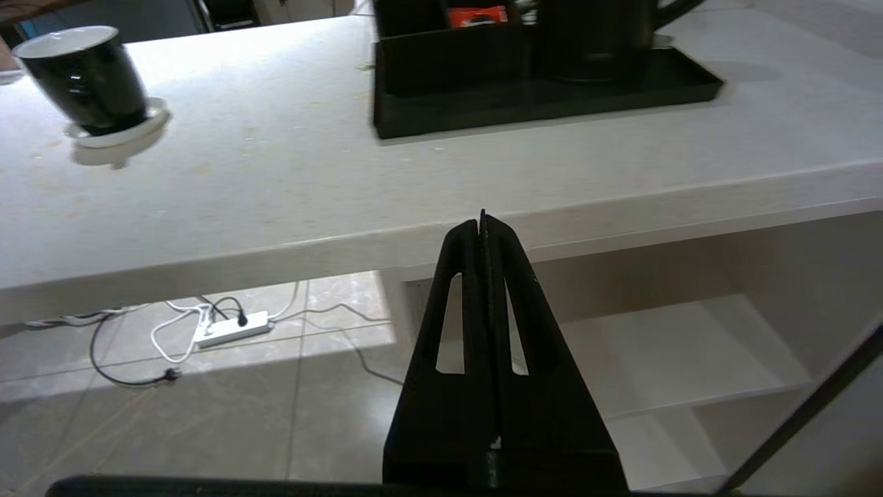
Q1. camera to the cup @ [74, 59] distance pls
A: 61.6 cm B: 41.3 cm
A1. B

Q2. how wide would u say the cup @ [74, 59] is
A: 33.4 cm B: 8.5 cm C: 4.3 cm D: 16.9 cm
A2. B

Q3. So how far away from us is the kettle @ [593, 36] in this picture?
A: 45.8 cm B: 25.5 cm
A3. A

